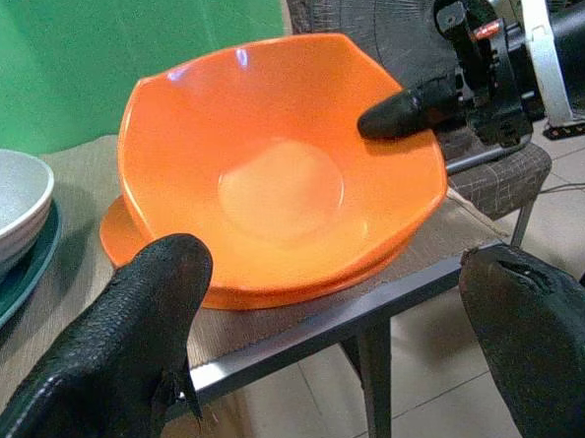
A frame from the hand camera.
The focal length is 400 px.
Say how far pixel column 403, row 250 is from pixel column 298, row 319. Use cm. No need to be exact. approx. 8 centimeters
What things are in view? An orange bowl, some stacked dishes at the left, a table, a dark seat and black gripper parts are in view.
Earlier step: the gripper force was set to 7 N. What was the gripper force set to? 7 N
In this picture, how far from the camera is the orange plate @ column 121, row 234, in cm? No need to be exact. approx. 27 centimeters
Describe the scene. A shiny piece of tableware is tilted up near the edge of a table, with a black gripper finger touching its inside. Other dishes sit at the left, and a green surface stands behind. A tiled floor and dark furniture can be seen beyond the table.
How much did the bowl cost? The photo doesn't show the price of the bowl, so I can't tell.
